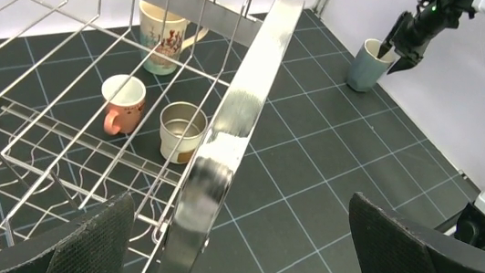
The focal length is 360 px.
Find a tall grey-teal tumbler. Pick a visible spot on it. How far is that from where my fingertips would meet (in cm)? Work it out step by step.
Where the fingertips would meet: pixel (240, 198), depth ≈ 14.9 cm
Tall grey-teal tumbler: pixel (366, 69), depth ≈ 84.9 cm
Ahead = object depth - fingertip depth = 84.9 - 14.9 = 70.0 cm
Right of the fingertips ≈ 28.4 cm
Down from the fingertips ≈ -22.0 cm
Total distance = √(ahead² + right² + down²) = √(70.0² + 28.4² + (-22.0)²) = 78.7 cm
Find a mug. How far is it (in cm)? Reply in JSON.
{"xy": [151, 15], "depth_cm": 68.4}
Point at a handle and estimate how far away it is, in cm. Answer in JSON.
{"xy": [111, 127], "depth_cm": 57.7}
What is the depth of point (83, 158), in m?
0.594
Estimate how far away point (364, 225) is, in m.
0.132
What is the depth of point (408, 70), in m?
0.950
